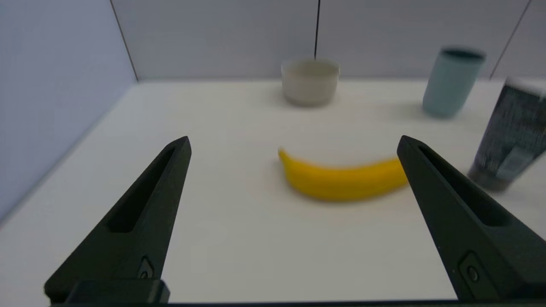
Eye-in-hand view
Question: Tell me how far it is between the spot at (x=64, y=182) and the spot at (x=266, y=91). Answer in mm. Digits only.
Answer: 376

Question: If I'm looking through this camera, how far away is the spot at (x=64, y=182)? Answer in mm. Digits only.
Answer: 372

Question: What's the length of the vector from the spot at (x=260, y=187) to the spot at (x=80, y=166)? Answer in mm. Digits only.
Answer: 267

Question: Which is more close to camera, the spot at (x=266, y=91) or the spot at (x=454, y=209)?
Answer: spot at (x=454, y=209)

Question: For this image, is the camera closer to the spot at (x=474, y=227) or not, when compared with the spot at (x=114, y=41)? True or false?
Answer: true

Question: Report the depth value at the spot at (x=260, y=187). Answer in mm. Digits only.
Answer: 359

